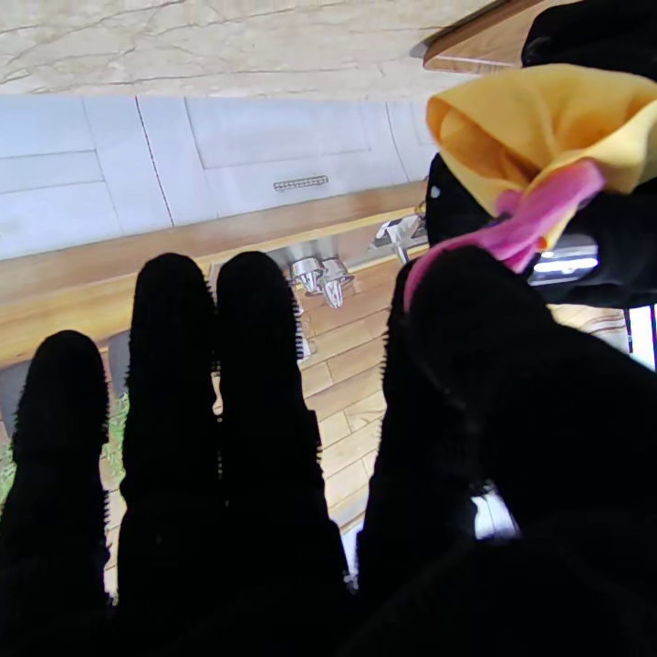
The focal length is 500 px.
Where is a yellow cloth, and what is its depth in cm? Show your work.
Pixel: (526, 119)
Opposite edges: (608, 71), (629, 192)
Span in the image = sqrt((629 - 608)^2 + (192 - 71)^2) = 123 px
Real span ≈ 2.8 cm
Distance from the camera = focal length * real span / span in the image = 500 * 2.8 / 123 = 11.4 cm
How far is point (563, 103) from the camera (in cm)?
11.1
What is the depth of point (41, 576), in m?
0.091
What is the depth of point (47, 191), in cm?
39.9
